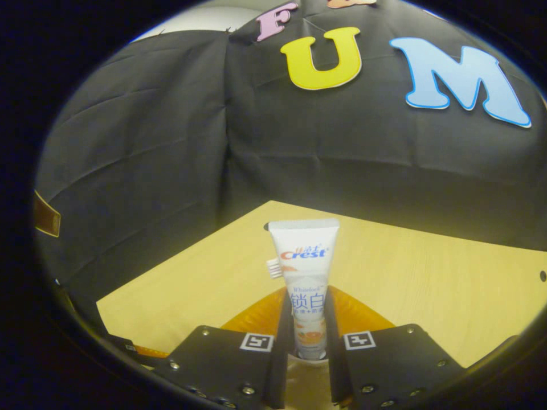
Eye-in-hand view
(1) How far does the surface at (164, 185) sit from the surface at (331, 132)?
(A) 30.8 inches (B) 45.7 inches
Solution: (A) 30.8 inches
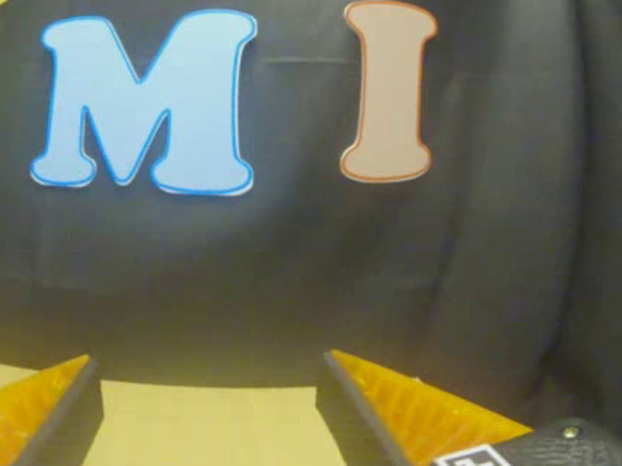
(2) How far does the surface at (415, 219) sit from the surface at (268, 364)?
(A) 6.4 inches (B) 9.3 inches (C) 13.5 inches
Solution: (C) 13.5 inches
